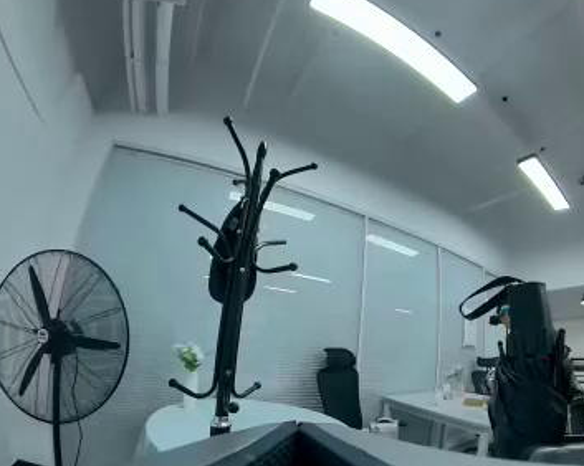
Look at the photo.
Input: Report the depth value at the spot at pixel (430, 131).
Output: 2651 mm
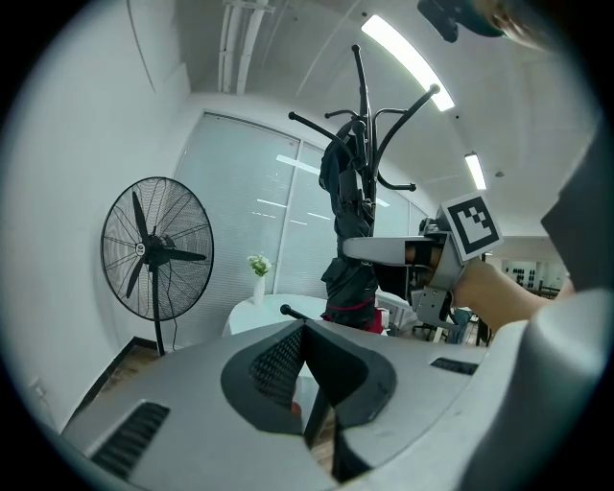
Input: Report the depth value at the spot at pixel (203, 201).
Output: 1071 mm
